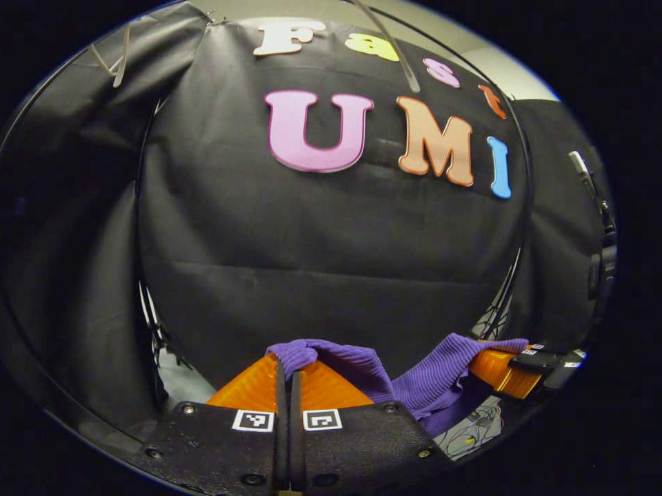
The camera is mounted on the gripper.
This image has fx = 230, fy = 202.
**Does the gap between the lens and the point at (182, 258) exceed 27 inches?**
No.

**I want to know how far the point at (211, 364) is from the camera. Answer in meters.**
Maybe 0.548 meters.

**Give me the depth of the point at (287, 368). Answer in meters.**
Somewhere near 0.108 meters.

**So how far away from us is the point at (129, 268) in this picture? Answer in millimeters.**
I'd estimate 372 millimeters.

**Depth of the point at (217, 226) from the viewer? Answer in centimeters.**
The camera is 45.6 centimeters from the point at (217, 226).

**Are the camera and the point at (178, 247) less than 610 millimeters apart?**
Yes.

